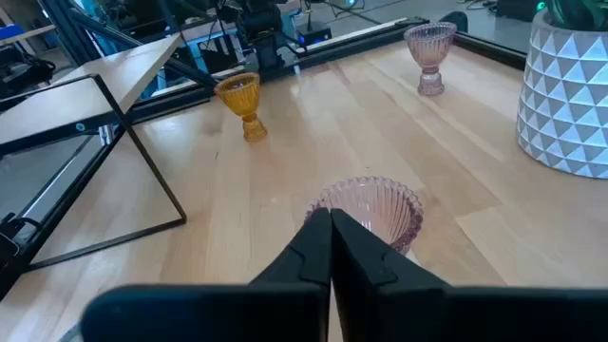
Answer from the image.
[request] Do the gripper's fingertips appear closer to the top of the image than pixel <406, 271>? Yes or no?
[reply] yes
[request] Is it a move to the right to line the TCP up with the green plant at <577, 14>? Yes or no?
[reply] yes
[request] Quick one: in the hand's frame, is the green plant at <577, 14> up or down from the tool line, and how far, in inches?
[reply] up: 3.3
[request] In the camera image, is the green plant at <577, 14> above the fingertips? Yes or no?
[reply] yes
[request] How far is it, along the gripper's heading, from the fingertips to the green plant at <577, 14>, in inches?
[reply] 6.4
